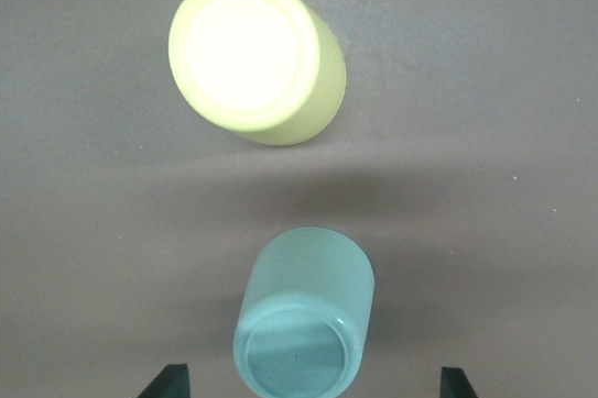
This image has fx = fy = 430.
If the picture were mirrored top-to-bottom, would the yellow cup at [258, 64] then sit nearer the top edge than the light blue cup at [306, 306]?
=> no
After a quarter turn clockwise of the image, which of the yellow cup at [258, 64] or the light blue cup at [306, 306] lies closer to the left edge?
=> the light blue cup
